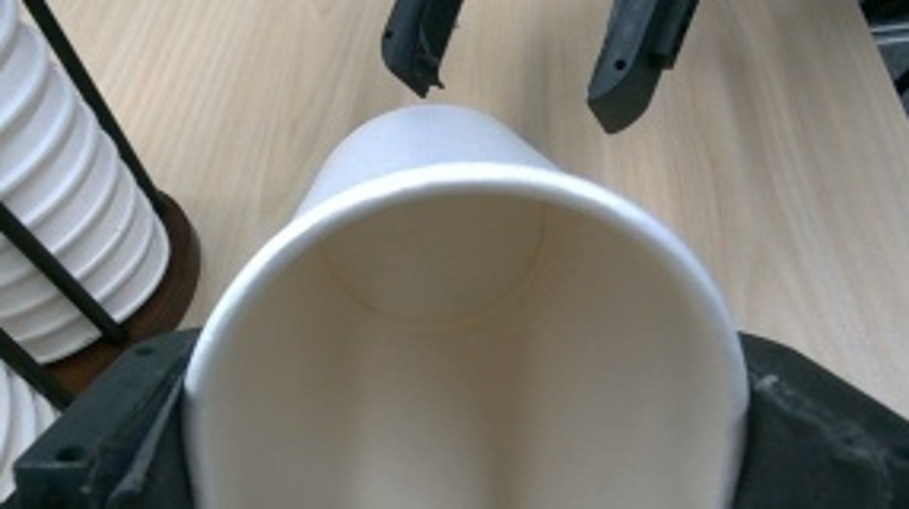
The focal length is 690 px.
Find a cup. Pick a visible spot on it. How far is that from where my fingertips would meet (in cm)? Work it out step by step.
Where the fingertips would meet: pixel (453, 365), depth ≈ 11.4 cm
Cup: pixel (465, 421), depth ≈ 14.2 cm
Ahead = object depth − fingertip depth = 14.2 − 11.4 = 2.8 cm
Right of the fingertips ≈ 0.5 cm
Down from the fingertips ≈ 1.4 cm
Distance = √(ahead² + right² + down²) = √(2.8² + 0.5² + 1.4²) = 3.2 cm
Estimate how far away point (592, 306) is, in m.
0.114
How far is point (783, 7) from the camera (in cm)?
30.8
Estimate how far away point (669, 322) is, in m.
0.085
